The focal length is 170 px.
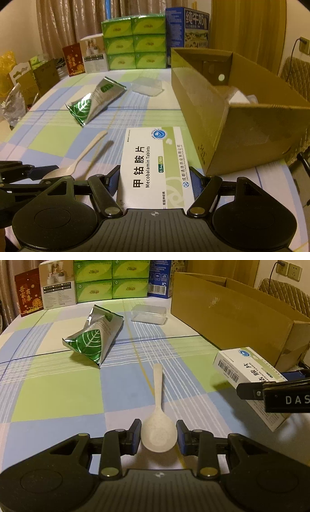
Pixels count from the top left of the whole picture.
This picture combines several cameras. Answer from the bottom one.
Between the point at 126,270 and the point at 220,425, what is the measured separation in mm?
553

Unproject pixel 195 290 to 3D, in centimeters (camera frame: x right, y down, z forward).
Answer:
(9.0, -21.5, 33.2)

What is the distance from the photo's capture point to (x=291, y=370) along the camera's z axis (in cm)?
30.4

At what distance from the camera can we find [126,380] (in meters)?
0.249

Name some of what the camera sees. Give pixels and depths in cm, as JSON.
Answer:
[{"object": "pale spoon", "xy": [159, 419], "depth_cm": 16.3}]

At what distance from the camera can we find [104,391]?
0.231m

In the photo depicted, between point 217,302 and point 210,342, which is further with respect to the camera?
point 210,342

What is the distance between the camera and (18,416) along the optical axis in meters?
0.180

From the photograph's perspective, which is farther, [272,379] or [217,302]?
[217,302]

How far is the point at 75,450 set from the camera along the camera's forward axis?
7.5cm

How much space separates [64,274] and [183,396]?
21.41 inches

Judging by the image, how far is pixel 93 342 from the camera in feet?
0.903

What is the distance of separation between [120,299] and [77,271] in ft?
0.634

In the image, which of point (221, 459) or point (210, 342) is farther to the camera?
point (210, 342)

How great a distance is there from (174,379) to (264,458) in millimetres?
202

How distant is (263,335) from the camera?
0.225 metres

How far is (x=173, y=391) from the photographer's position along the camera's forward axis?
0.238 metres

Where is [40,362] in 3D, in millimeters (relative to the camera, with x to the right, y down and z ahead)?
(-219, -43, 269)
